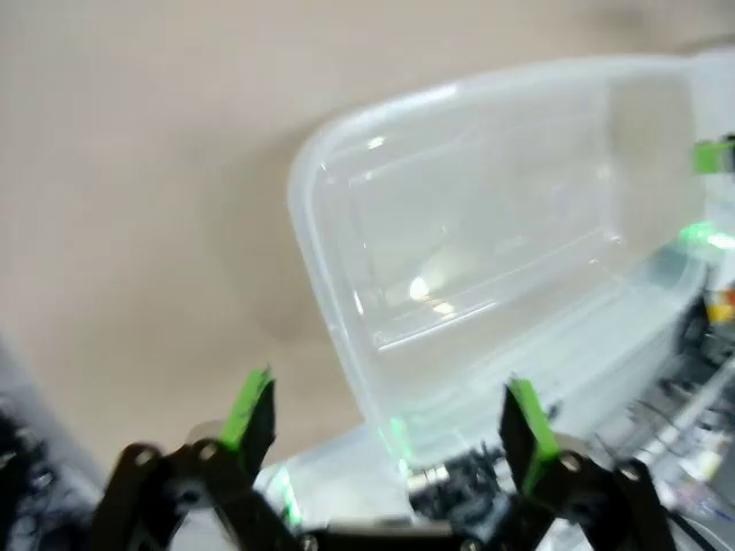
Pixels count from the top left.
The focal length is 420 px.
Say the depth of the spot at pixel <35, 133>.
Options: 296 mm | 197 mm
197 mm
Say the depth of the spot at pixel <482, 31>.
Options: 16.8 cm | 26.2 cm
26.2 cm
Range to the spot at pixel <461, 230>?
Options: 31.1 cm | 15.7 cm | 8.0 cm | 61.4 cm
31.1 cm
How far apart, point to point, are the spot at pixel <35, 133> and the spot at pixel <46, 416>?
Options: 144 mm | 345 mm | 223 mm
223 mm
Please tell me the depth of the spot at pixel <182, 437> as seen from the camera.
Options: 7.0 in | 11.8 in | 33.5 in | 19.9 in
11.8 in
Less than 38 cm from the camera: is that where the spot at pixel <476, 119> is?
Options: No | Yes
Yes
